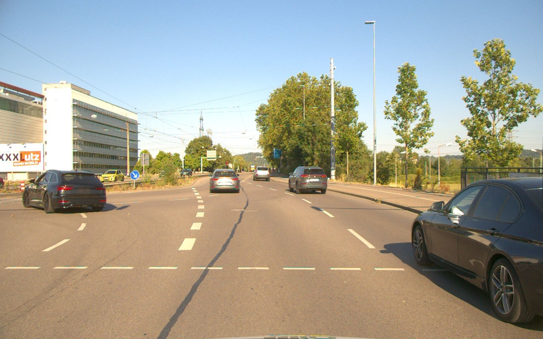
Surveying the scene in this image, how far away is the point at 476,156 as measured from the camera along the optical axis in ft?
68.2

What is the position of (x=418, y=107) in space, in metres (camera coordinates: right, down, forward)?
(9.89, -3.91, 31.71)

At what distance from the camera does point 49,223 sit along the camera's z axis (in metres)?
13.0

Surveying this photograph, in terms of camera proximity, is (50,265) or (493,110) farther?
(493,110)

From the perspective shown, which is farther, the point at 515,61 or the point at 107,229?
the point at 515,61

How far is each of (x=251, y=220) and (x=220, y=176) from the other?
13.5 metres

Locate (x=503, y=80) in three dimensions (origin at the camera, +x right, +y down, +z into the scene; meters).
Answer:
(9.93, -3.59, 19.96)

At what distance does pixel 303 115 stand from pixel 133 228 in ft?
174

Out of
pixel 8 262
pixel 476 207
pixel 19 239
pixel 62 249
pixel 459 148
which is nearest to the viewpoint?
pixel 476 207

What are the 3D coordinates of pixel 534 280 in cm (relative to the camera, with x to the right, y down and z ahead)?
(244, 102, 431)

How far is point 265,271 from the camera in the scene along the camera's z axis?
6888mm

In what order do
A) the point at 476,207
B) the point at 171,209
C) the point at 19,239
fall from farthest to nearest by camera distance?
the point at 171,209 → the point at 19,239 → the point at 476,207

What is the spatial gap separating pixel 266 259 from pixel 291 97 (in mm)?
56681

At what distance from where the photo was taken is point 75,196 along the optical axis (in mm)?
14833

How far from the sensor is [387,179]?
3806 centimetres

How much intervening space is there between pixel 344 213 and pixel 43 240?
932 centimetres

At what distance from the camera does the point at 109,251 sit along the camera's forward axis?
339 inches

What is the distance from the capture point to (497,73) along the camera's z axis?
853 inches

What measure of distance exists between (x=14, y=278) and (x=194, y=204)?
12.7 metres

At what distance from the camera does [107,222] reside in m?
13.2

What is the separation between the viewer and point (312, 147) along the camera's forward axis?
195ft

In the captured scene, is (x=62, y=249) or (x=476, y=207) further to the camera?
(x=62, y=249)

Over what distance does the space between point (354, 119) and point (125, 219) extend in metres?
33.0
